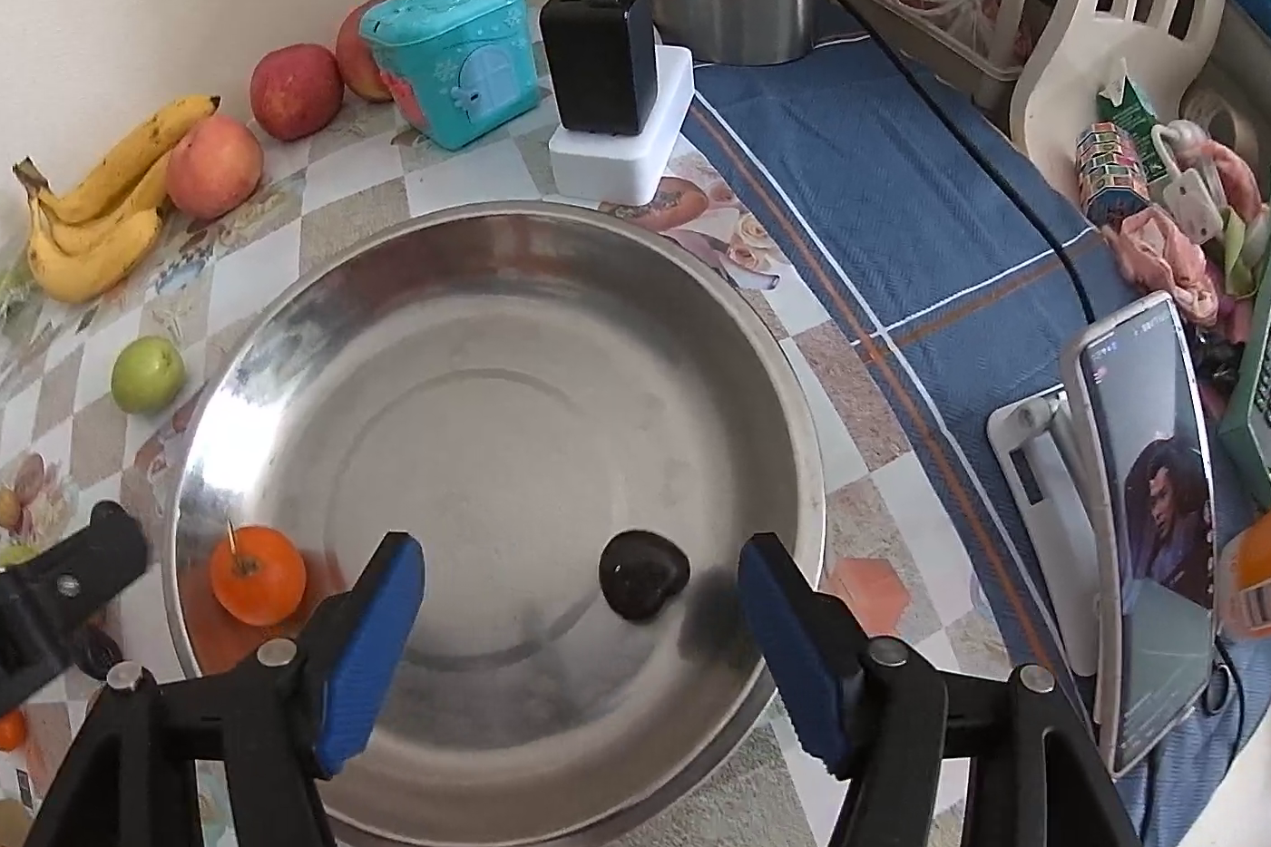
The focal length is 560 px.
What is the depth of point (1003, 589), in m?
0.143
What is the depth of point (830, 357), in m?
0.196
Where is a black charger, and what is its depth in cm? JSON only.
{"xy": [601, 57], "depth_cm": 19.4}
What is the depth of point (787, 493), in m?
0.148
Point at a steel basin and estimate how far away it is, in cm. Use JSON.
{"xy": [489, 246], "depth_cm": 21.9}
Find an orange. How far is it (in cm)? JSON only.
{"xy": [258, 574], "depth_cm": 16.0}
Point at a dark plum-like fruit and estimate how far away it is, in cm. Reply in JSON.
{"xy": [642, 571], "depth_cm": 15.2}
